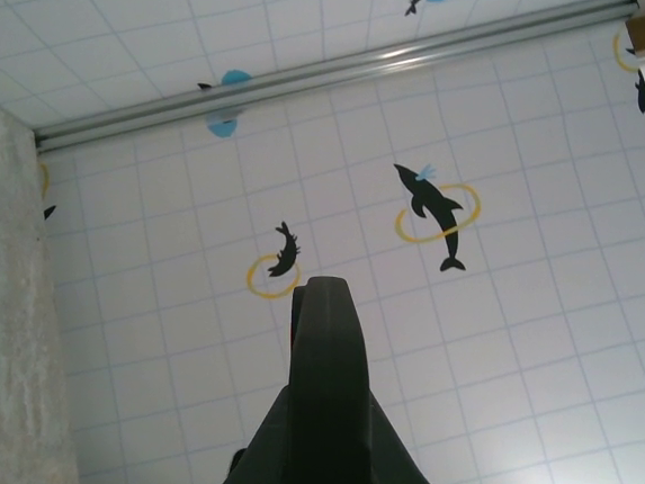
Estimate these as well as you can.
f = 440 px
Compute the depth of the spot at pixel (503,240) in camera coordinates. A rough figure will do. roughly 67 cm
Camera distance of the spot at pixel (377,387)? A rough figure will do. roughly 64 cm
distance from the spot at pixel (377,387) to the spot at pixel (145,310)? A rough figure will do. roughly 36 cm
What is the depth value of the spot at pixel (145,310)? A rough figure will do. roughly 66 cm
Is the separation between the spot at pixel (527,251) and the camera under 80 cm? yes
